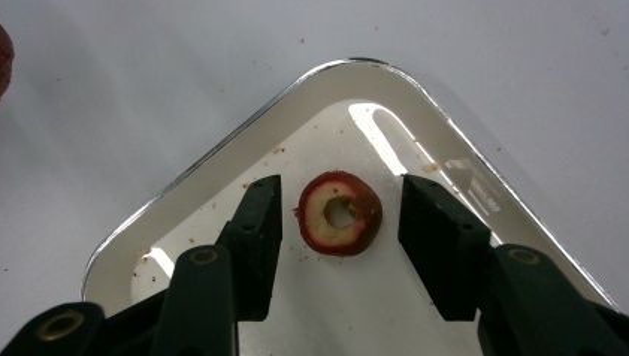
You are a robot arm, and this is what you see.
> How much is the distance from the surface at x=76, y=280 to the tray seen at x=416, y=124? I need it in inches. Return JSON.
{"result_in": 6.3}
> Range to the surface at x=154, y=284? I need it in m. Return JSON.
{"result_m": 0.134}
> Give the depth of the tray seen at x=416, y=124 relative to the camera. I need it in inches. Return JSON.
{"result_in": 4.6}
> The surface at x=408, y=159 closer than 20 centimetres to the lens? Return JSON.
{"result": true}
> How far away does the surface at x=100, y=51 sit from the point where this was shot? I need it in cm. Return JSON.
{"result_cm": 15.2}
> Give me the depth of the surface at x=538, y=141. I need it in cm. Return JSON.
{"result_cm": 11.6}
